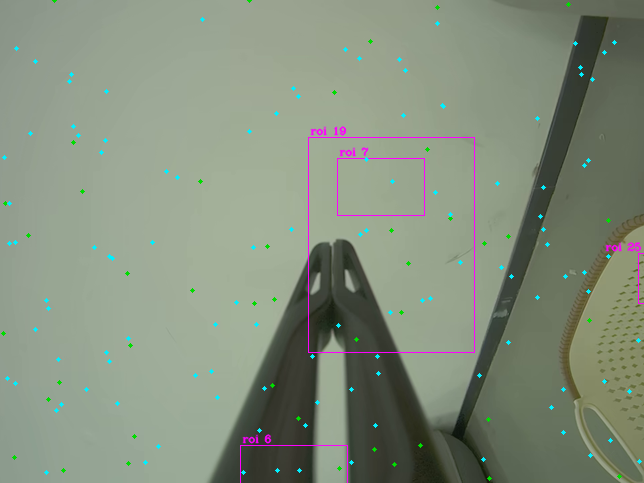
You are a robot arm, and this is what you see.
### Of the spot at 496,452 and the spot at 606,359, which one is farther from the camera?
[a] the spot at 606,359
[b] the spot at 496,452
[b]

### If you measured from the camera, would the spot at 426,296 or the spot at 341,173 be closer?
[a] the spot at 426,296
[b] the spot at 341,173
[b]

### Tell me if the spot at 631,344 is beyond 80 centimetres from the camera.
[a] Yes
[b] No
[b]

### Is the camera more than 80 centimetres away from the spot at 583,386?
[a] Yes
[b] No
[b]

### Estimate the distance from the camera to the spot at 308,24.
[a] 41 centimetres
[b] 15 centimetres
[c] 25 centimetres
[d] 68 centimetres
[a]

